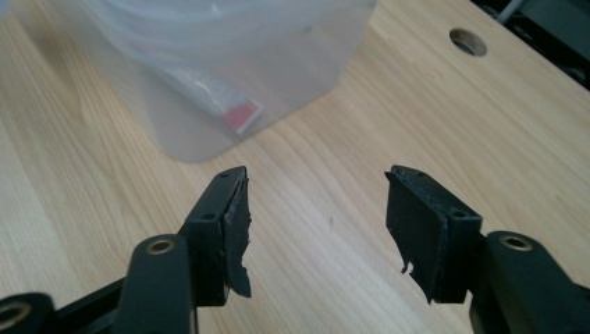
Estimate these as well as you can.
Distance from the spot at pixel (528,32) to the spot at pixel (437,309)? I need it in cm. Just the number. 201.6
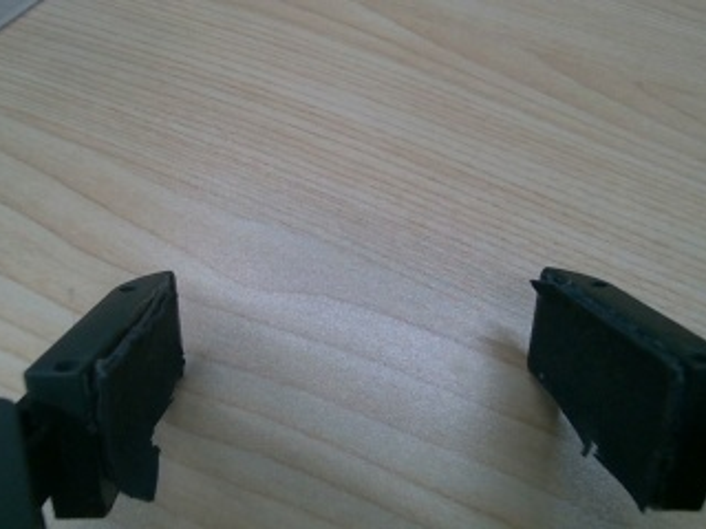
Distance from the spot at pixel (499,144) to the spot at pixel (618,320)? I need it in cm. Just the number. 7.9
